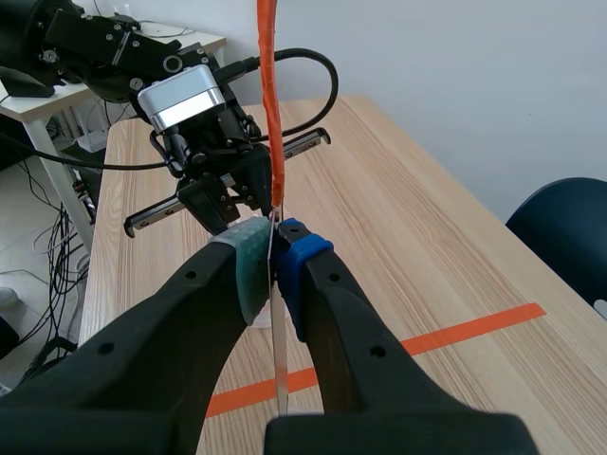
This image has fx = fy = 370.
the point at (371, 210) camera depth = 0.589 metres.
farther from camera (the point at (353, 402) vs the point at (564, 233)) = The point at (564, 233).
the point at (206, 349) range from camera = 0.088 metres.
range to the point at (551, 119) = 0.899 metres.
